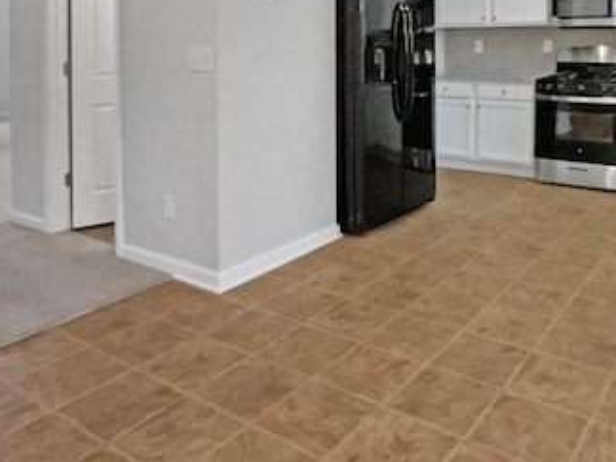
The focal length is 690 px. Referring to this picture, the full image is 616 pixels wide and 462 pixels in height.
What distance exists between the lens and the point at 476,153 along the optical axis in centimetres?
637

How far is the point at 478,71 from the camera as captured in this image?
6731mm

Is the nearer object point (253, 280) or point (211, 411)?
point (211, 411)

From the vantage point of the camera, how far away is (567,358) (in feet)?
8.80

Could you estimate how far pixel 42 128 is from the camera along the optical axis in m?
4.66

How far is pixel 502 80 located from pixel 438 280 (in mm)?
3175

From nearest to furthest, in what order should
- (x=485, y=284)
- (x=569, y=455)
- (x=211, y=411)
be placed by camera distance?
(x=569, y=455) < (x=211, y=411) < (x=485, y=284)

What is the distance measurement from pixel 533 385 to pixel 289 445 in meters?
0.93

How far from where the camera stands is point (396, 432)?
2254 mm

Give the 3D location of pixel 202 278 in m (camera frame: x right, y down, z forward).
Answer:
(-0.53, 0.24, 3.70)

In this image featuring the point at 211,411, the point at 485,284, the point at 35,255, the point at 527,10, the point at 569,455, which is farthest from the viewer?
the point at 527,10

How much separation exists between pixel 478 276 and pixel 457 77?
3.54 meters

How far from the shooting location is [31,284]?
3792 mm

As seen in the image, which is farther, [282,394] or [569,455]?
[282,394]

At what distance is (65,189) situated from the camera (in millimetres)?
4770

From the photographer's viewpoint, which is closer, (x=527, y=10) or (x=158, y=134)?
(x=158, y=134)

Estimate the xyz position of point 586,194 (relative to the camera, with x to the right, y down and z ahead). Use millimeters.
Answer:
(2278, -292, 5410)

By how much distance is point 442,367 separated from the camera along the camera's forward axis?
8.76ft

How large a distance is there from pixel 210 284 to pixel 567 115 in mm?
3493

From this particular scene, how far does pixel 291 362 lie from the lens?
2791 millimetres

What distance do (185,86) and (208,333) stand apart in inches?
51.5

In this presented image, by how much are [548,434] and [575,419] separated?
143 millimetres

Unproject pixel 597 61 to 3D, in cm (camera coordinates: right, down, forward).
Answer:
(259, -151, 584)
